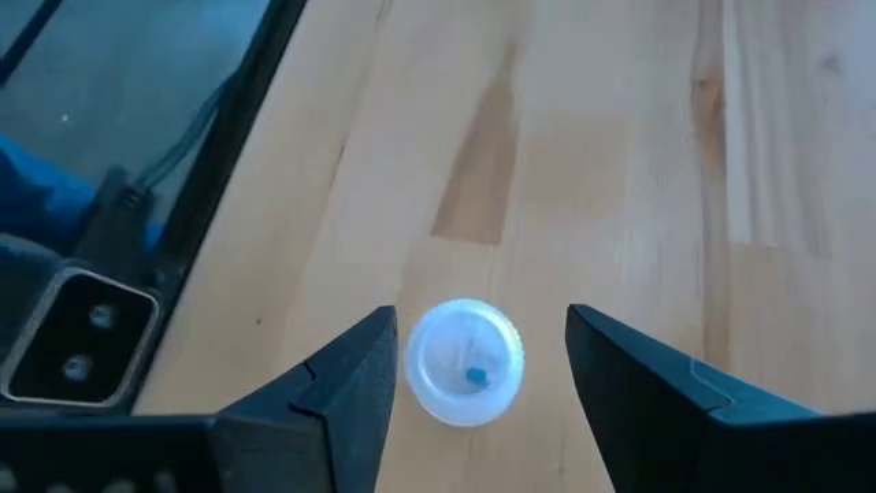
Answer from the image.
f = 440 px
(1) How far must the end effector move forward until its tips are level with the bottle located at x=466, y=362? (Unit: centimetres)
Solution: 4.9
